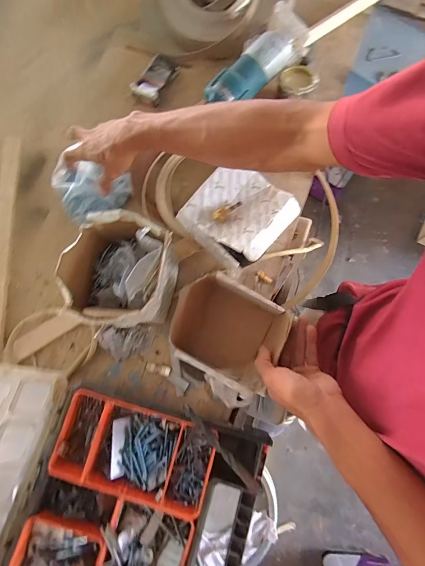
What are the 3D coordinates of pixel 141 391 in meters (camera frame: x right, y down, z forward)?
(-0.111, 0.167, 0.555)

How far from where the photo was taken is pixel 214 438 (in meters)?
0.481

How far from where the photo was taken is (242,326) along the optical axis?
1.852 feet

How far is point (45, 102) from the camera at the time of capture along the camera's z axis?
0.647m

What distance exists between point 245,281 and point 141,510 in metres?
0.356

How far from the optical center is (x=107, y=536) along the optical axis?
46.7 cm

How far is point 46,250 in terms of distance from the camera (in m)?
0.606

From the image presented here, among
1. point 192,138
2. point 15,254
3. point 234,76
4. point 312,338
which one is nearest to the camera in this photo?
point 192,138

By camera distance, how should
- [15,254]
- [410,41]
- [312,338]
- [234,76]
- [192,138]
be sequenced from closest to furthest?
[192,138], [312,338], [234,76], [15,254], [410,41]

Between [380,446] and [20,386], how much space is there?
1.511 feet

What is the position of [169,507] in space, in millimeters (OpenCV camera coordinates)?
(-55, 295, 478)

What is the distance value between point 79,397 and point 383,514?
15.98 inches

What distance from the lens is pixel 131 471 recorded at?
1.609 ft

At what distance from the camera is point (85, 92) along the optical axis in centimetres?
65.1

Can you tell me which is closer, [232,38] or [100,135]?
[100,135]

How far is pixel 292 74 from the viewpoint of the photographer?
0.562m

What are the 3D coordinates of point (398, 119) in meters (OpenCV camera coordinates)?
(0.145, -0.129, 0.231)

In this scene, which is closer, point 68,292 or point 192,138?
point 192,138

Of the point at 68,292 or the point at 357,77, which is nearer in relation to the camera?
the point at 68,292

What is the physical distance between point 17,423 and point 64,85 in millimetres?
627

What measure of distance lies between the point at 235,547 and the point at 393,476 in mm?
250

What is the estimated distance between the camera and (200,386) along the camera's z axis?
0.543 metres

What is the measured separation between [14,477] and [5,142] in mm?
550
